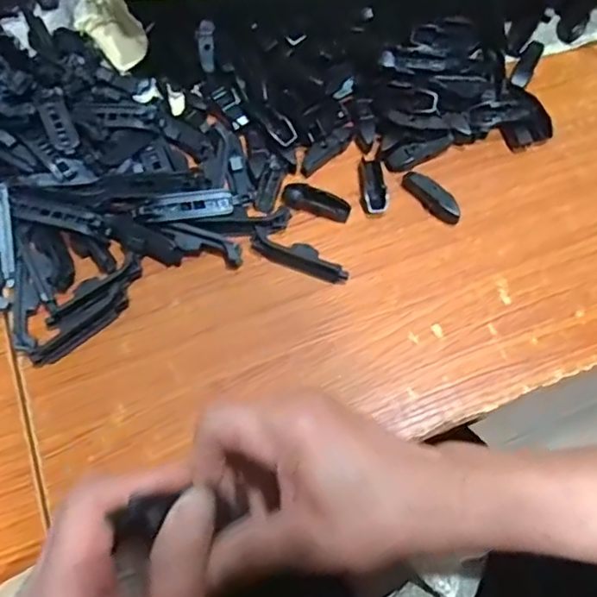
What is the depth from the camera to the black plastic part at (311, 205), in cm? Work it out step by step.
Opposite edges: (282, 191), (350, 211)
Physical size across the line of sight ≈ 5.5 cm
Apparent size = √((350 − 282)² + (211 − 191)²) = 71 px
Focal length ≈ 580 px
Distance = focal length × physical size ÷ apparent size = 580 × 5.5 ÷ 71 = 44.9 cm
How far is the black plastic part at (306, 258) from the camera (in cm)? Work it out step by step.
Opposite edges: (250, 239), (348, 276)
Physical size across the line of sight ≈ 7.7 cm
Apparent size = √((348 − 250)² + (276 − 239)²) = 105 px
Distance = focal length × physical size ÷ apparent size = 580 × 7.7 ÷ 105 = 42.5 cm
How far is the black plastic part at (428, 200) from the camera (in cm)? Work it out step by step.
Opposite edges: (403, 175), (459, 220)
Physical size across the line of sight ≈ 5.5 cm
Apparent size = √((459 − 403)² + (220 − 175)²) = 72 px
Distance = focal length × physical size ÷ apparent size = 580 × 5.5 ÷ 72 = 44.3 cm
